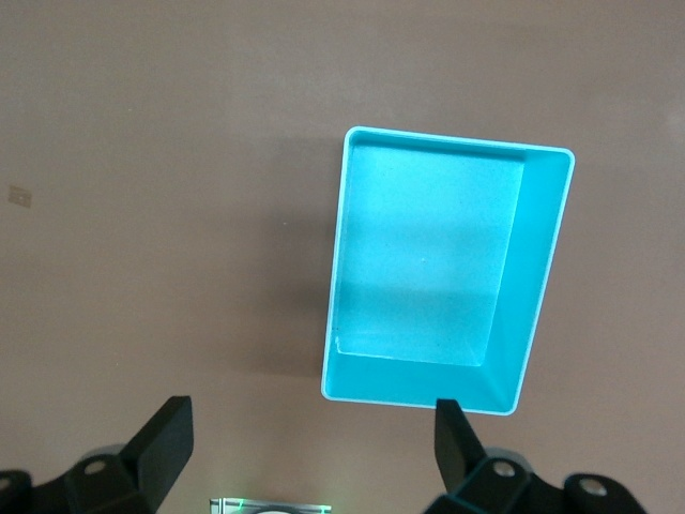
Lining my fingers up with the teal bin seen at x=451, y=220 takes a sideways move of 15.4 cm right.
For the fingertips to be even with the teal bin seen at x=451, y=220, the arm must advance 39.1 cm.
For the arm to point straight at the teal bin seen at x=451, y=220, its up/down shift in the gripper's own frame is 6.6 cm up.
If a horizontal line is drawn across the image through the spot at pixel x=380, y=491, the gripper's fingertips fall above it.
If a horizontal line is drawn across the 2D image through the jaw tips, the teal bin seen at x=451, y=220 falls above it.
